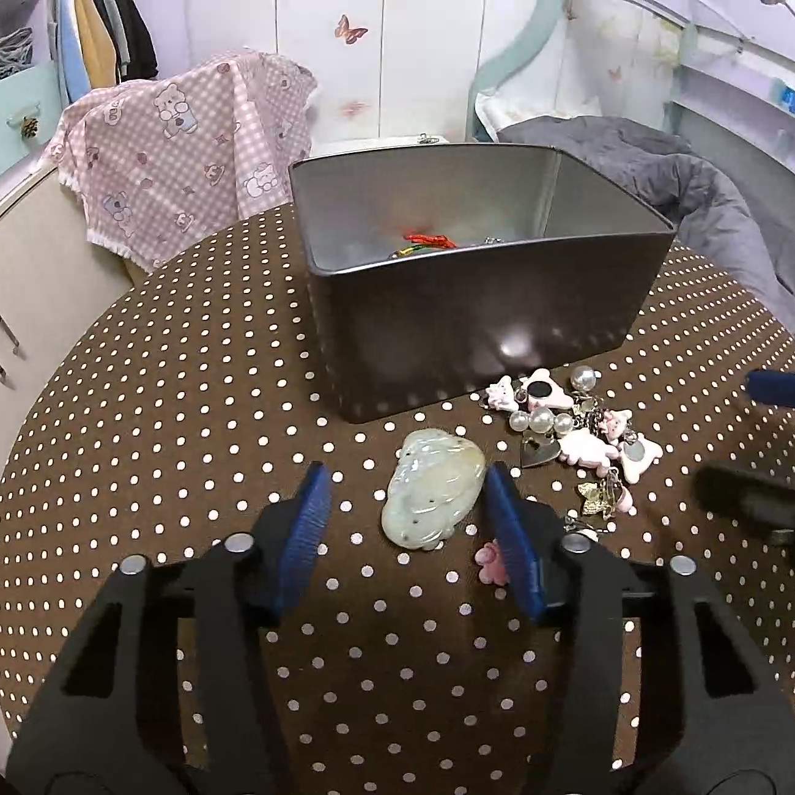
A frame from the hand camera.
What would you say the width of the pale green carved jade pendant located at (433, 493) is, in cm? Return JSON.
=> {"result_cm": 2.8}
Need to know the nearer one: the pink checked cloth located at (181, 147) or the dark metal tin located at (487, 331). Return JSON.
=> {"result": "dark metal tin"}
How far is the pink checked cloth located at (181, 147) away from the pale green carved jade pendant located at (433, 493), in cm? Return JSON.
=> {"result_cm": 87.8}
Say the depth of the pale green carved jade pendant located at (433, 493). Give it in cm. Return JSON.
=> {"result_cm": 11.2}
